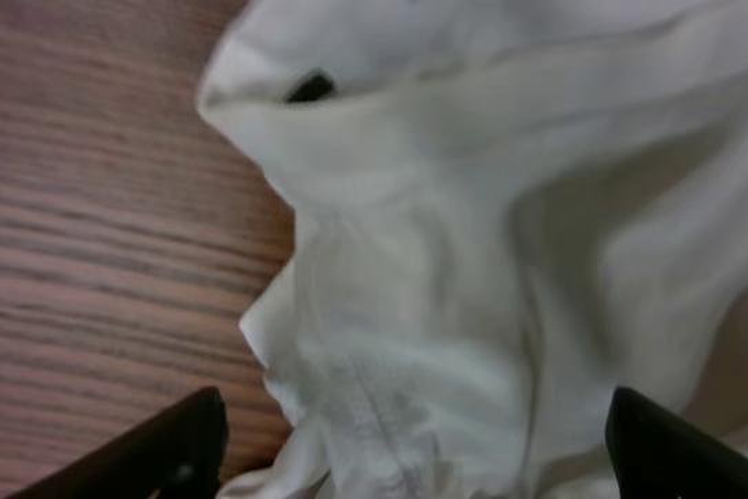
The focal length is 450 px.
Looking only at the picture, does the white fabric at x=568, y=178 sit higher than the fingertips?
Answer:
yes
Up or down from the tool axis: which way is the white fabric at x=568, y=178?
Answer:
up
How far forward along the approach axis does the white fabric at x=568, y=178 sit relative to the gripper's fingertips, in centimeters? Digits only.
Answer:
3
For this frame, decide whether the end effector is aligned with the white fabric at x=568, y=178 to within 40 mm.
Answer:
no
